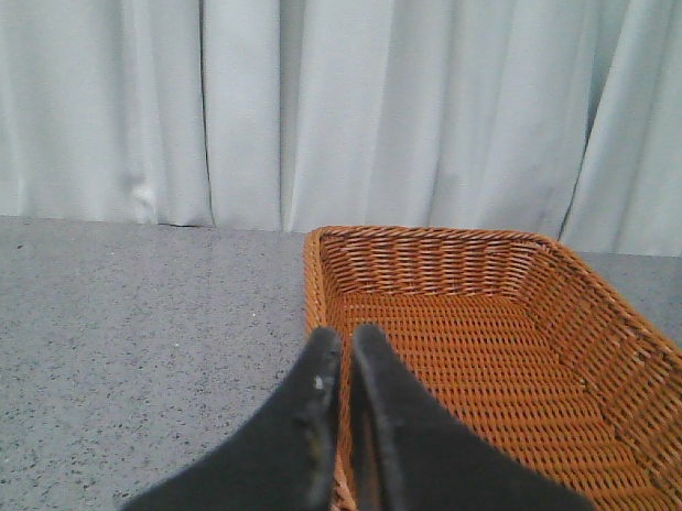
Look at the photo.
1. Please report the distance between the lens and the surface at (38, 220). Answer in cm. Answer in JSON.
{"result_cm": 63.2}
2. Next, the distance between the surface at (233, 20) and the surface at (659, 77). Answer in cm. Answer in JSON.
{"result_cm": 48.2}
3. What depth does the camera see the surface at (301, 279) at, in cm? Answer in JSON.
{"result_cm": 55.0}
4. distance camera the surface at (659, 77)
Answer in cm. Answer in JSON.
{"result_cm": 62.1}
5. Of the surface at (233, 20) and the surface at (44, 216), which is a longer way from the camera? Answer in JSON.
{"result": "surface at (44, 216)"}
6. How distant is the surface at (38, 220) from the surface at (44, 216), in cm? Answer in JSON.
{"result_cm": 1.3}
7. What is the distance between the camera and the surface at (445, 317), in cm? Answer in JSON.
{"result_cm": 47.9}
8. Range to the surface at (607, 86), in cm? Answer in JSON.
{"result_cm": 59.6}
